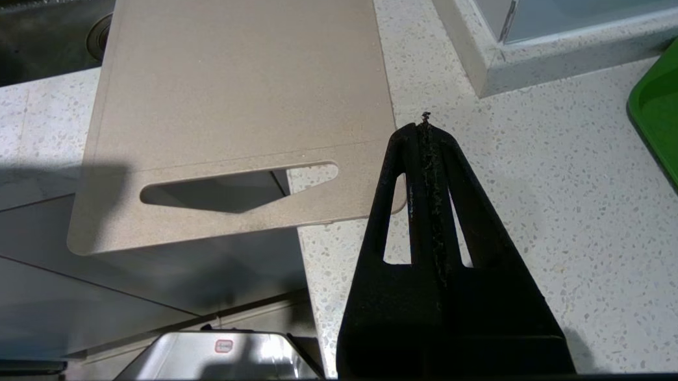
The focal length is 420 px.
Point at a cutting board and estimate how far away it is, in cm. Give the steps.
Position in the image: (242, 90)
Endpoints: (98, 90), (382, 53)
Size in the image = √((382 - 98)² + (90 - 53)²) = 286 px
Physical size ≈ 24.9 cm
Distance = focal length · physical size / size in the image = 420 · 24.9 / 286 = 36.6 cm
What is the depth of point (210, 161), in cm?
32.8
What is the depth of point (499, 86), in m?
0.345
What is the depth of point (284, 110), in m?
0.348
